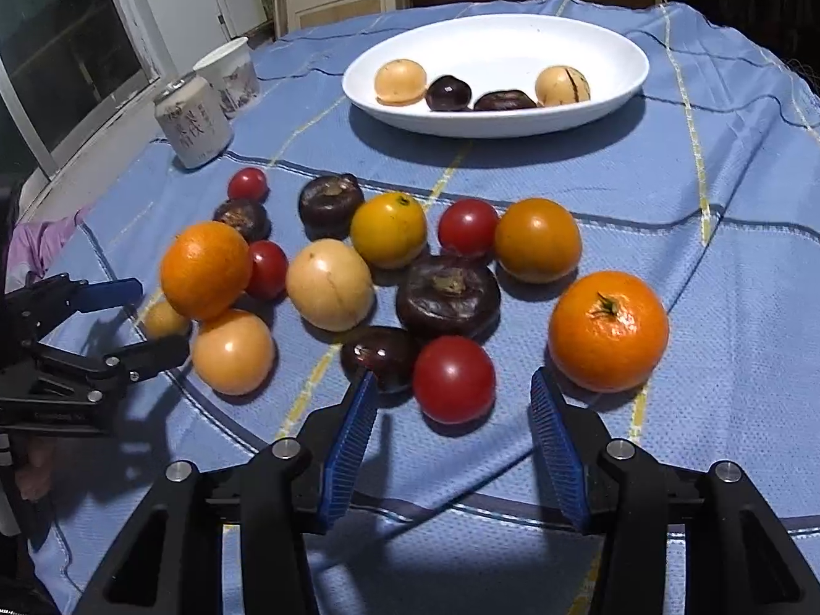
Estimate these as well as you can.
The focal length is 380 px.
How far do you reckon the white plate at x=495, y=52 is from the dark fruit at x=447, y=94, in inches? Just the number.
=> 6.0
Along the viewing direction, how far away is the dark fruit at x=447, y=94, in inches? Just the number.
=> 9.6
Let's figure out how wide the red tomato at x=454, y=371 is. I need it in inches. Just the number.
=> 1.1
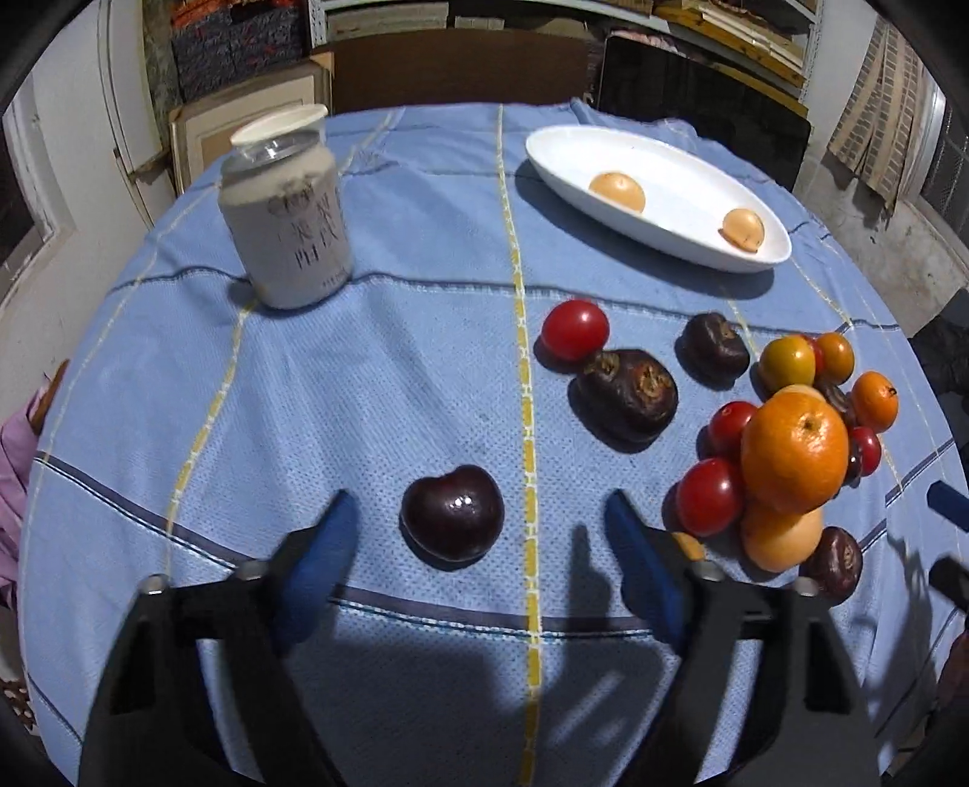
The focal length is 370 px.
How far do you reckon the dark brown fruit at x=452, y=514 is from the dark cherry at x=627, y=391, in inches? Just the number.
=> 3.3
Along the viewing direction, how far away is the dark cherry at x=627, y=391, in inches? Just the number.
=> 5.6
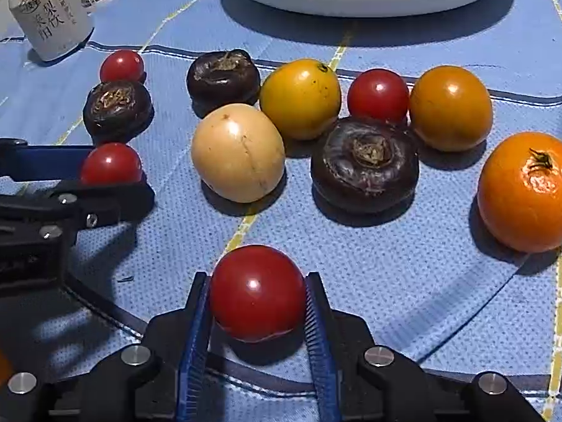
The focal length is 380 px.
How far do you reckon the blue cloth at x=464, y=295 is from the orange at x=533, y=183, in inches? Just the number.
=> 1.8
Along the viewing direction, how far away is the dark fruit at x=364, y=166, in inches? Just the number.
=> 5.5
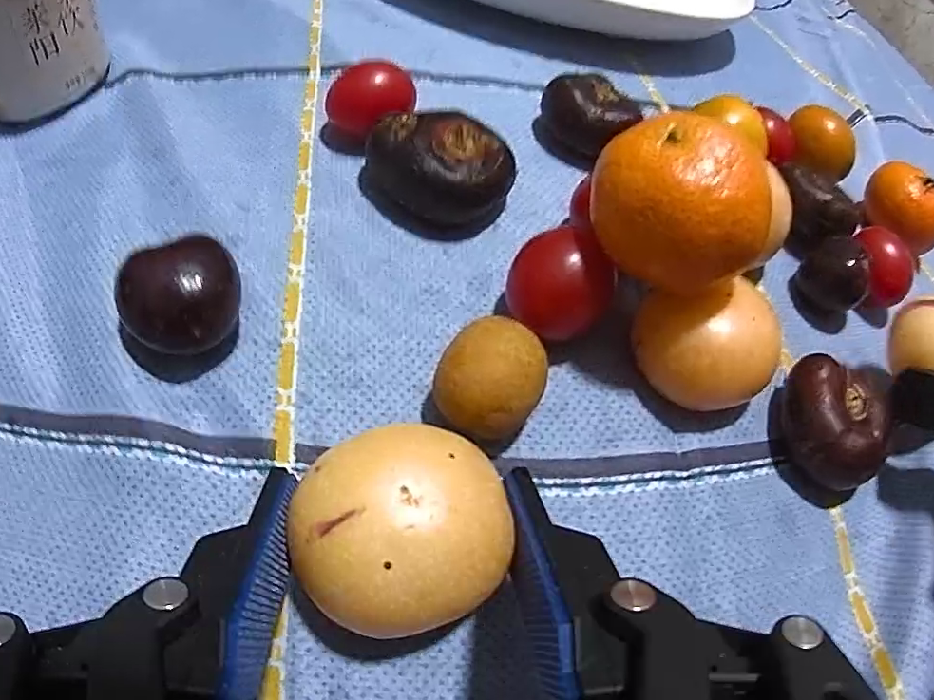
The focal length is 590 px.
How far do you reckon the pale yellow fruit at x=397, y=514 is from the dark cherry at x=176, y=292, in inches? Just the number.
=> 3.1
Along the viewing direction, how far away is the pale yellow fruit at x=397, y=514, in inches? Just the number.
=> 3.7
